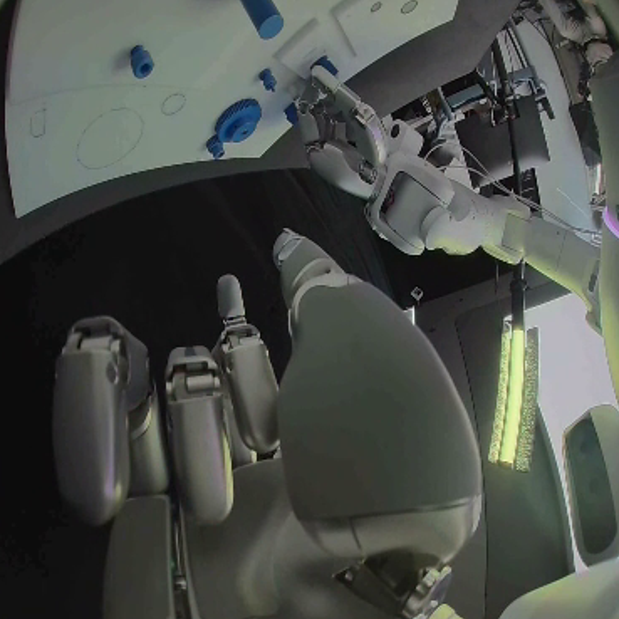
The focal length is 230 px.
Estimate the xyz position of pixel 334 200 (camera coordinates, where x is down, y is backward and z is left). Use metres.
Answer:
(-0.765, -1.903, -0.226)

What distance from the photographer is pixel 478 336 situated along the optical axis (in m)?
1.780

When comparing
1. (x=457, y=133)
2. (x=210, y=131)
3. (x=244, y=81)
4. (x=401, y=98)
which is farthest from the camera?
(x=457, y=133)

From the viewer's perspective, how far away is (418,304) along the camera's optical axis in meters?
2.675

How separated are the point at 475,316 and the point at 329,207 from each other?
167.5 centimetres

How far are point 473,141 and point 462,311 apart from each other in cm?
149.4

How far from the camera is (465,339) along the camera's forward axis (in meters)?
1.859

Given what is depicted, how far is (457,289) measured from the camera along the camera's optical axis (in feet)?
7.867

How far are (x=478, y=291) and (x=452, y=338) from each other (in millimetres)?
641

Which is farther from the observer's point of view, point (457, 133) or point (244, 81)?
point (457, 133)

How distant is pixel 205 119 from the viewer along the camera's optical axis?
0.681 ft

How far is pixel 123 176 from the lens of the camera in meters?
0.189

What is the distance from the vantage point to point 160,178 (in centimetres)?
25.1

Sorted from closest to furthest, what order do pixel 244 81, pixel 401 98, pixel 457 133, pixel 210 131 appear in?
pixel 244 81
pixel 210 131
pixel 401 98
pixel 457 133

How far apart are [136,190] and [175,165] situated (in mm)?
59

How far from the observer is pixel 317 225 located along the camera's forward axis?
161.0cm

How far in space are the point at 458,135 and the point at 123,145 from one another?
159.1 centimetres

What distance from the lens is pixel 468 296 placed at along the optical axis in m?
2.186

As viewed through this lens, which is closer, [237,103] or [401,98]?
[237,103]

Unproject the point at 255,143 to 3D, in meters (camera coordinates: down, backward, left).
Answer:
(-0.231, -0.346, 0.089)

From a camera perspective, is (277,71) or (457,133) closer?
(277,71)

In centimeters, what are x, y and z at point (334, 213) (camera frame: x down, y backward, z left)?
(-65.7, -188.3, -22.0)

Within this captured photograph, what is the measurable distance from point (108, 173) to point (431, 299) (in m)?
2.981
